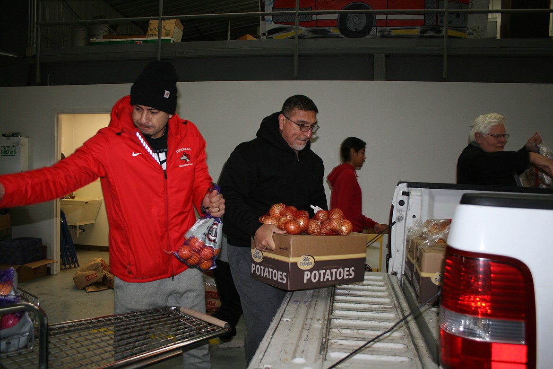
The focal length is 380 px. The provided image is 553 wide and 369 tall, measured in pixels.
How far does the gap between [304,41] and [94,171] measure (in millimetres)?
4006

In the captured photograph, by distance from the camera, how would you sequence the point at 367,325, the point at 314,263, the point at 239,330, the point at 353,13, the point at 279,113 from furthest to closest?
1. the point at 353,13
2. the point at 239,330
3. the point at 279,113
4. the point at 314,263
5. the point at 367,325

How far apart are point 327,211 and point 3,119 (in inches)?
236

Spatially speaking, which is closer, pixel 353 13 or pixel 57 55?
pixel 353 13

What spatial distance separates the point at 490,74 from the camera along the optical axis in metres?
5.01

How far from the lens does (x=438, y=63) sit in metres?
5.05

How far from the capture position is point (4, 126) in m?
5.92

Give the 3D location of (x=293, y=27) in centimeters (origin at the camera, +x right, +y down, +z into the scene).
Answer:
(23, -217, 527)

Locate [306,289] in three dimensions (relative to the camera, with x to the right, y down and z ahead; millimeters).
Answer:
(158, 546, 1983)

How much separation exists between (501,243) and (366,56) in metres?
4.78

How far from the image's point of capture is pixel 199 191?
2.08 meters

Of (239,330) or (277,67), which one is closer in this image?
(239,330)

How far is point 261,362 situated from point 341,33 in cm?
491

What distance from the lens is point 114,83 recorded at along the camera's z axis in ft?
18.1

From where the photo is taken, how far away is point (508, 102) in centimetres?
485

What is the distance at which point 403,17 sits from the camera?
512 centimetres

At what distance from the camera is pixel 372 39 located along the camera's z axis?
500cm

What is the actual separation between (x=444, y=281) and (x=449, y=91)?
4637 millimetres

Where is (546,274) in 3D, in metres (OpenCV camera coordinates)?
(0.54, 0.18, 0.76)

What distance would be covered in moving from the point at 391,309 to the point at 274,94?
3907 millimetres

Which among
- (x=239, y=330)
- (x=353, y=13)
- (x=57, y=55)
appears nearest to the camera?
(x=239, y=330)

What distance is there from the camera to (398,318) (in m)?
1.54
